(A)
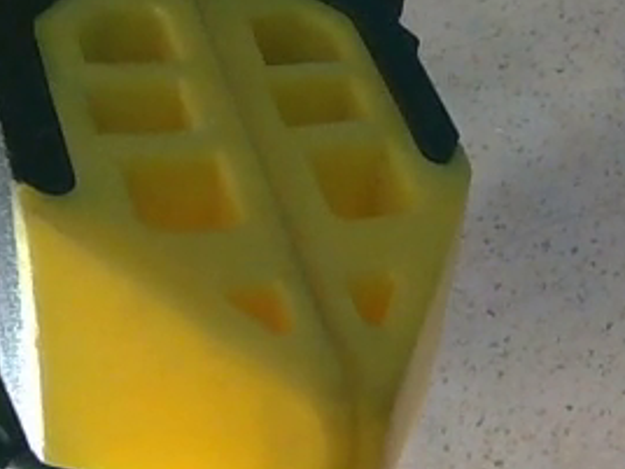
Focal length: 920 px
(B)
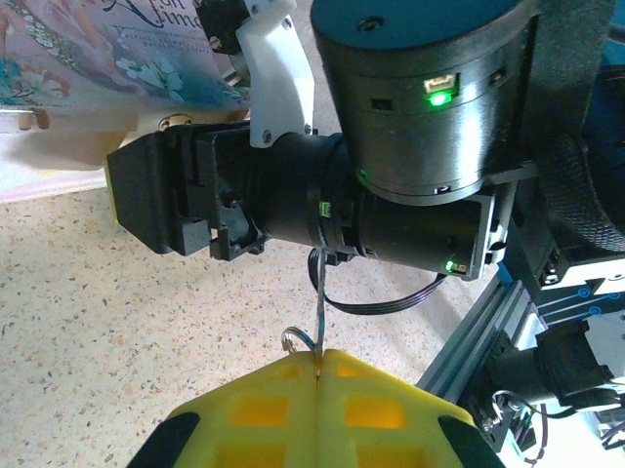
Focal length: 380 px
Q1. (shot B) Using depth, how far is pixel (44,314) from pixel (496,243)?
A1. 223 millimeters.

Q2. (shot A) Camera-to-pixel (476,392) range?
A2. 379 millimeters.

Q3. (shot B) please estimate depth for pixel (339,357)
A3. 85 millimeters.

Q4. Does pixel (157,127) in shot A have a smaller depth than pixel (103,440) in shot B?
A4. Yep.

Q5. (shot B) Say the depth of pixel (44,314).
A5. 200 millimeters.

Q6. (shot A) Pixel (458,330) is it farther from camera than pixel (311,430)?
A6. Yep.

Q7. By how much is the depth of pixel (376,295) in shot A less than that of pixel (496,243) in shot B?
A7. 55 millimeters.

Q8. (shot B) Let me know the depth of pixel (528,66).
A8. 95 millimeters.

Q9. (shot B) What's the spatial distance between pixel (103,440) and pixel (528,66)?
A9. 241 millimeters.

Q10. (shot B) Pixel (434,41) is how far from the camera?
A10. 80 millimeters.

